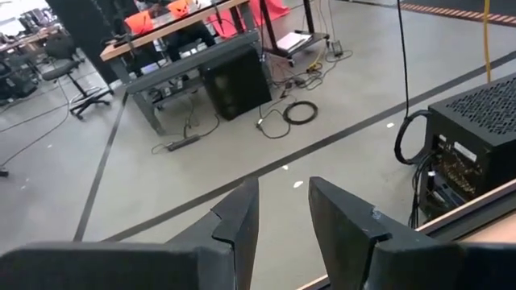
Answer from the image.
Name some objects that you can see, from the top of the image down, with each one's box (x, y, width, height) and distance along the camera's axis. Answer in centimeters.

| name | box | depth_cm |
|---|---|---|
| black metal cart | [260, 0, 70, 67] | 271.9 |
| wooden workbench | [0, 26, 60, 26] | 373.4 |
| black office chair | [42, 35, 72, 85] | 341.9 |
| black computer case | [201, 46, 71, 74] | 214.7 |
| black computer case | [420, 74, 96, 144] | 69.9 |
| coiled black cable | [394, 110, 37, 55] | 112.8 |
| black power strip | [166, 135, 35, 17] | 220.4 |

